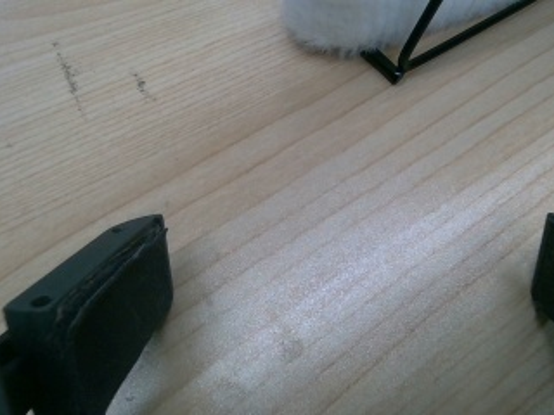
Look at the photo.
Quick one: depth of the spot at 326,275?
roughly 3.9 inches
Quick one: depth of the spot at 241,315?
roughly 3.8 inches
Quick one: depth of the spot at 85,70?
roughly 5.6 inches
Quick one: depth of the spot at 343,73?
roughly 5.1 inches
